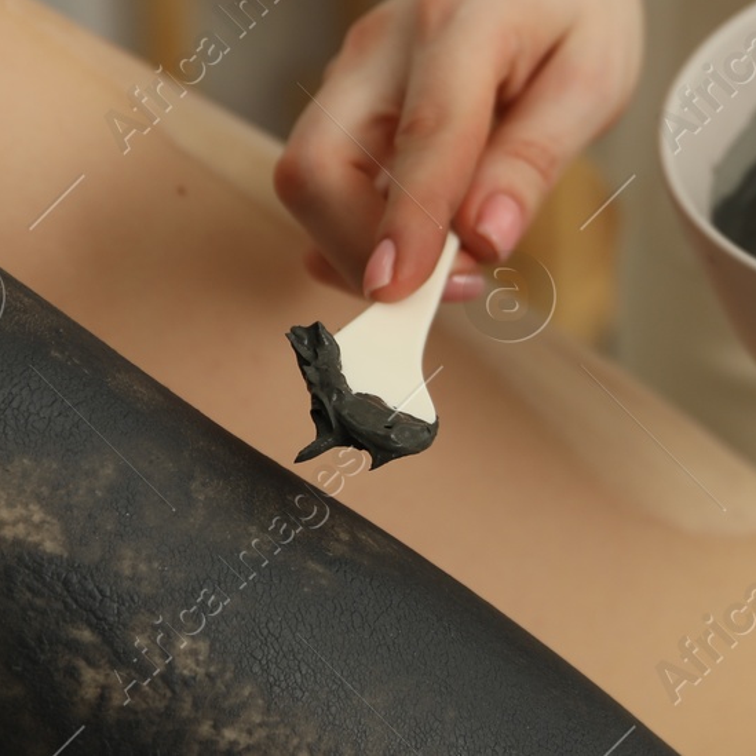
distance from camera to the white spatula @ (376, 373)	72.4 centimetres
